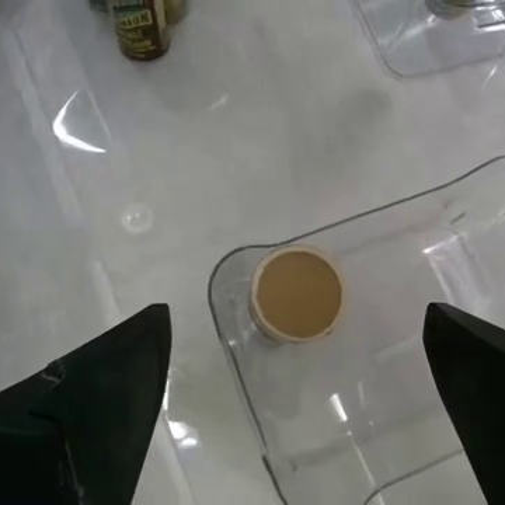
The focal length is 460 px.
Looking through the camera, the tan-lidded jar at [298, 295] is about 27.8 cm away.
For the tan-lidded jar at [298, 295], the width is 5.7 cm.
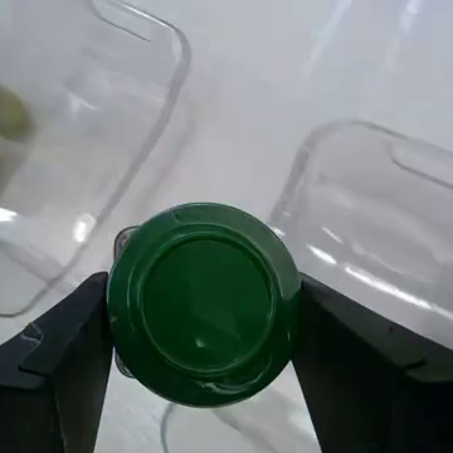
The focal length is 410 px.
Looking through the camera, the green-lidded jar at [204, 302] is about 9.1 cm away.
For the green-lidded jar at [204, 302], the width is 4.1 cm.
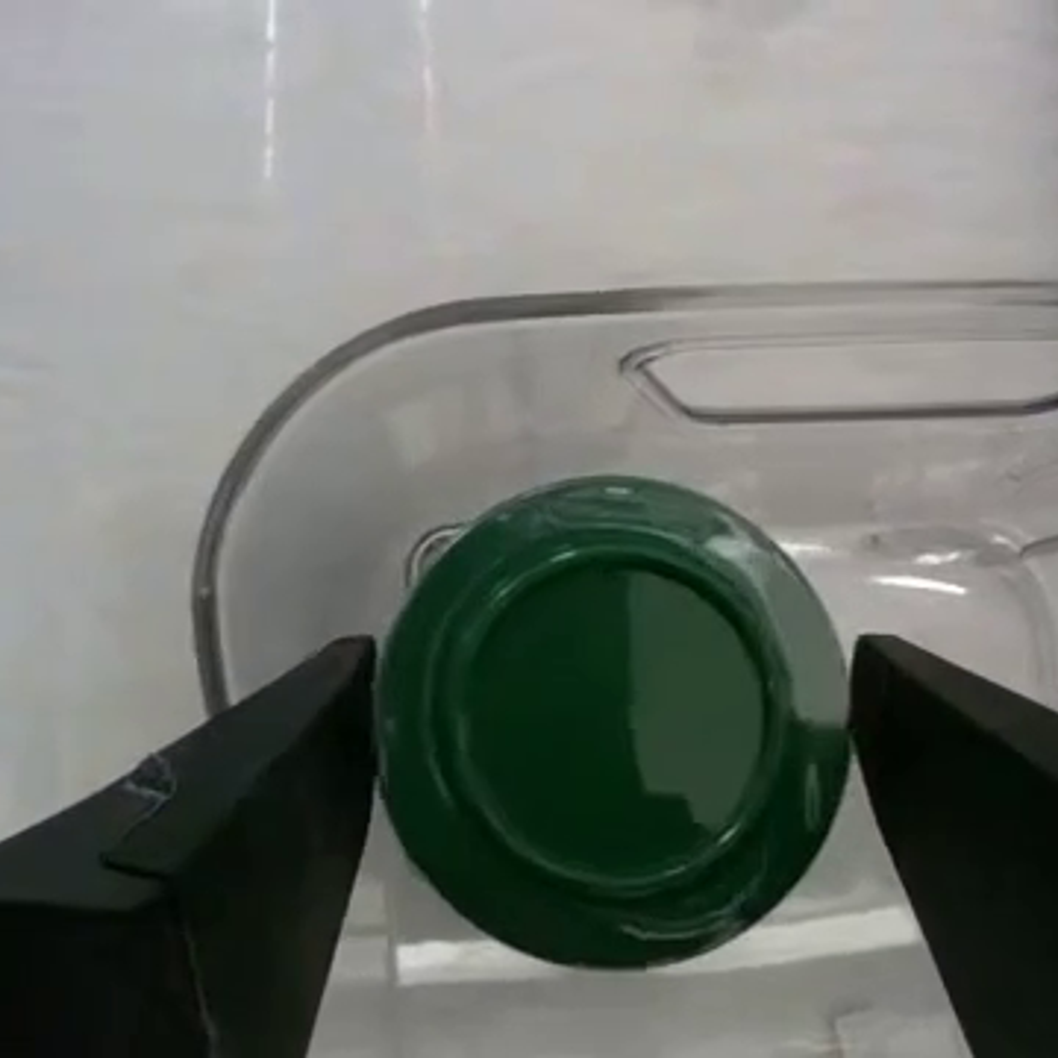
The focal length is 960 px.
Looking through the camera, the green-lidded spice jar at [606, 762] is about 8.8 cm away.
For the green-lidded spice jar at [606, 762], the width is 4.4 cm.
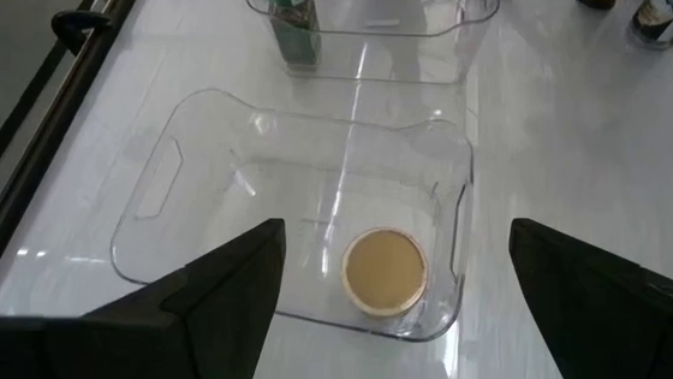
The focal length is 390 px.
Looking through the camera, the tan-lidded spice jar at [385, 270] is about 25.9 cm away.
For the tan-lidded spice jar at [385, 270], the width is 5.6 cm.
